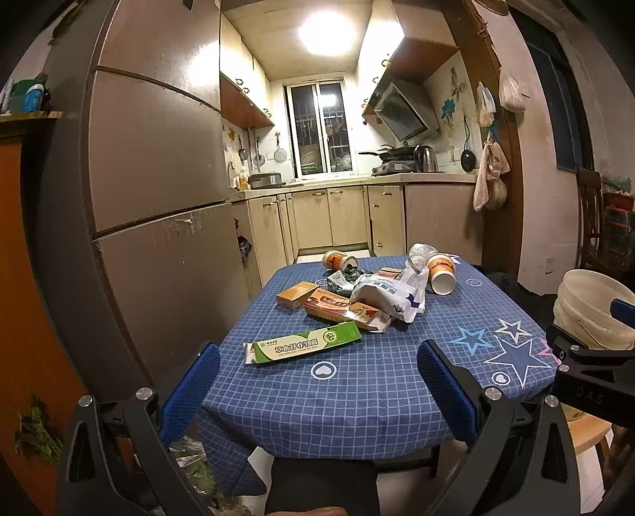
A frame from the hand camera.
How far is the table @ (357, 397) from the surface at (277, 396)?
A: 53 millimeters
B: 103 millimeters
B: 103 millimeters
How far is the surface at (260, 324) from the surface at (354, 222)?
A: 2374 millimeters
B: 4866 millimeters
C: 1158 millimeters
A: 2374 millimeters
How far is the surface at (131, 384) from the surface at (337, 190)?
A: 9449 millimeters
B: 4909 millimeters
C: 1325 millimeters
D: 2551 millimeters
D: 2551 millimeters
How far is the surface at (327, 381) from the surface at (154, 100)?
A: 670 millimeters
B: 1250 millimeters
A: 670 millimeters
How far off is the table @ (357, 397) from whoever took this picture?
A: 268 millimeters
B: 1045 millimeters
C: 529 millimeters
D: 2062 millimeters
A: 268 millimeters
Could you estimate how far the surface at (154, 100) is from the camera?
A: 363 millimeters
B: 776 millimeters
A: 363 millimeters
